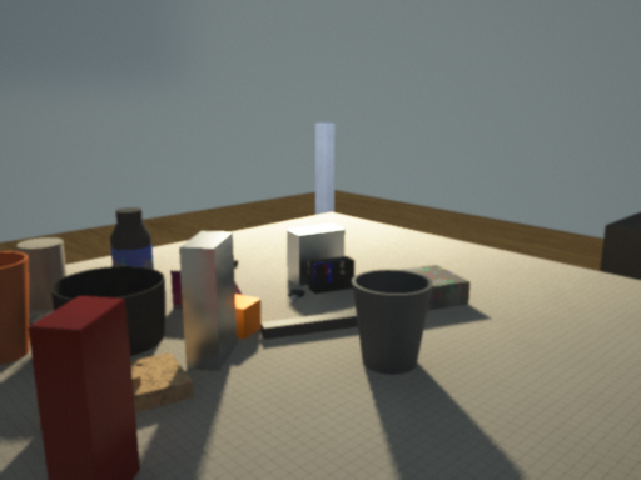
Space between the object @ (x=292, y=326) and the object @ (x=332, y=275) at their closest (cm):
9.7
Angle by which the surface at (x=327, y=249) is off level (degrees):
90
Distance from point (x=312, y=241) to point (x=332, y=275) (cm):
5.4
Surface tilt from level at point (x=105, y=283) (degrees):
88
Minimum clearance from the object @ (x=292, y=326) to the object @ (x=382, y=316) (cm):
6.0
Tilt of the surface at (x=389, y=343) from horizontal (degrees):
82
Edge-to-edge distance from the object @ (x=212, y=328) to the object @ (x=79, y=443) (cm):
14.6
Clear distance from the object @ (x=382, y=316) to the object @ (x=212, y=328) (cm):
11.6
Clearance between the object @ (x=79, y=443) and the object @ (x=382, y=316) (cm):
21.2
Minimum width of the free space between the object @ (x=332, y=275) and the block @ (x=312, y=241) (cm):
1.7
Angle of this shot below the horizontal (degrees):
15
